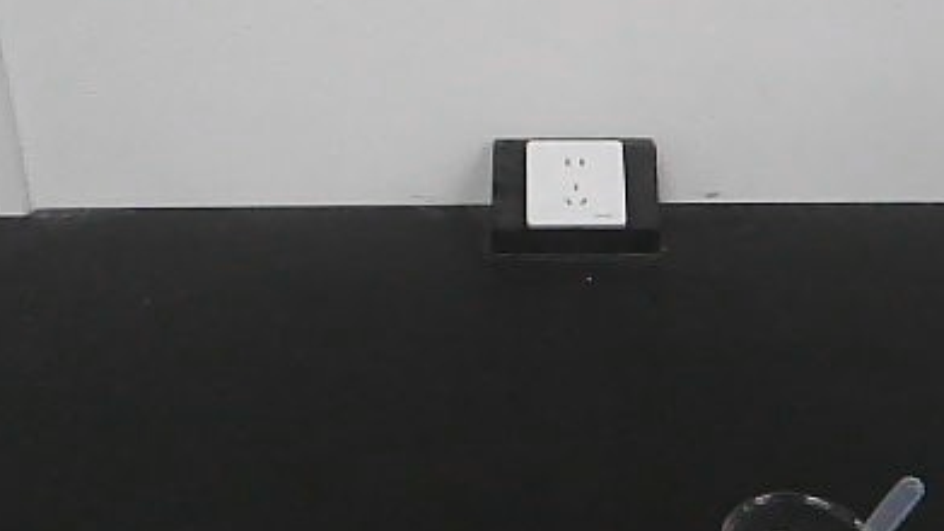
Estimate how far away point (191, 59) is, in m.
1.040
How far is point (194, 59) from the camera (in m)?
1.039
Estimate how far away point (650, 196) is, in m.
1.044
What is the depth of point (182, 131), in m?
1.070
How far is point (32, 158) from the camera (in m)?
1.083
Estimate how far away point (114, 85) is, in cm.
105.6
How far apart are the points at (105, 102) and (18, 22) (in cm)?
9.8
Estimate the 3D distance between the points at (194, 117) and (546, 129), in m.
0.316
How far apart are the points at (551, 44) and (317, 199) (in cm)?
26.1
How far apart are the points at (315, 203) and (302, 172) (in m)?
0.032
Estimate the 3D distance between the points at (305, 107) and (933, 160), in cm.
57.5
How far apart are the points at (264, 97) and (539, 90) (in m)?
0.244
